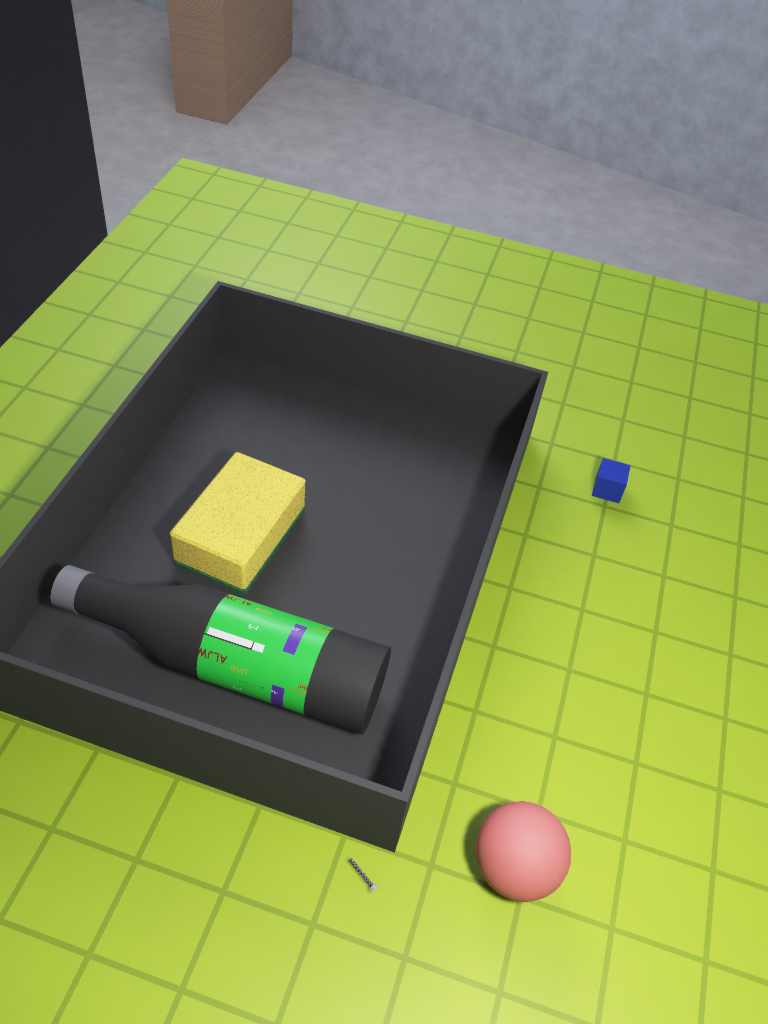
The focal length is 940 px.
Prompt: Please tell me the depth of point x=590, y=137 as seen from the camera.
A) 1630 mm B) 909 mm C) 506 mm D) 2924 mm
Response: D)

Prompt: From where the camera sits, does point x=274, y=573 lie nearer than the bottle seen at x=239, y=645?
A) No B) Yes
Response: A)

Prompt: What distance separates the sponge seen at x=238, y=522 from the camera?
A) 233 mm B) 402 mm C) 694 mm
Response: C)

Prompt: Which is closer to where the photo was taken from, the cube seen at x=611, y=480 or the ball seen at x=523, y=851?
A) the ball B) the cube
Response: A)

